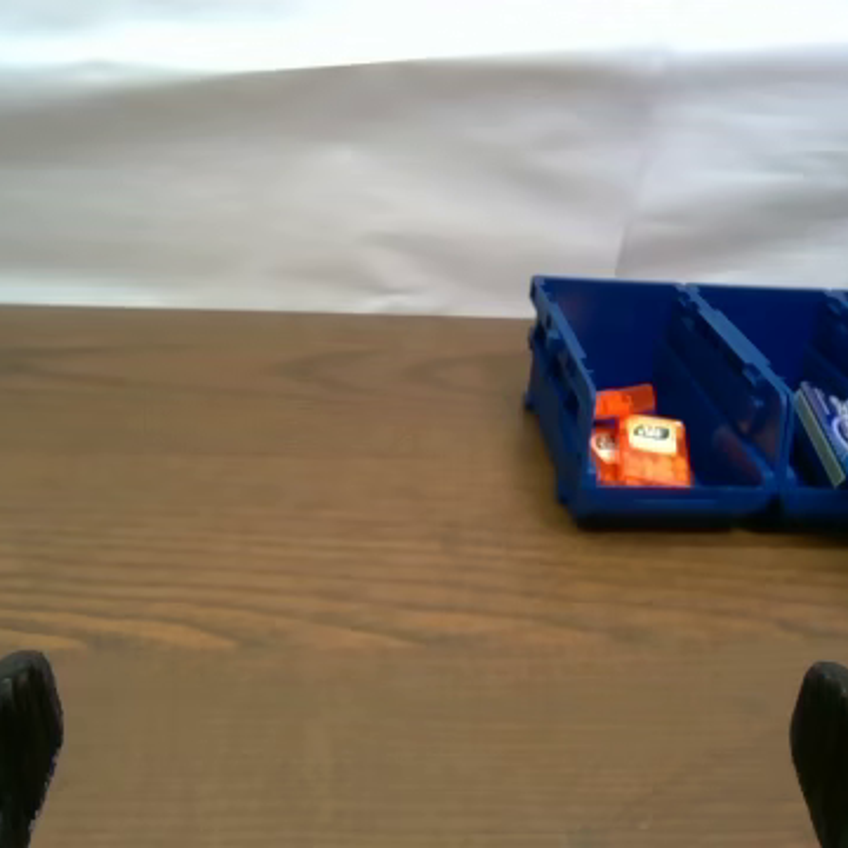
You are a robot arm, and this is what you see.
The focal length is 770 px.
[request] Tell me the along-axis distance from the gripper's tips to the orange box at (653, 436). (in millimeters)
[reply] 305
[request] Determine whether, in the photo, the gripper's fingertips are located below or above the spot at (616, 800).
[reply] above
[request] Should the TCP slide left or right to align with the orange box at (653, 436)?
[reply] right
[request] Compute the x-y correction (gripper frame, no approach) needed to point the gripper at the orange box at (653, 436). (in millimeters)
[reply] right: 112, then down: 116
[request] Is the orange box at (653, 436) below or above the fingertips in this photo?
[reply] above
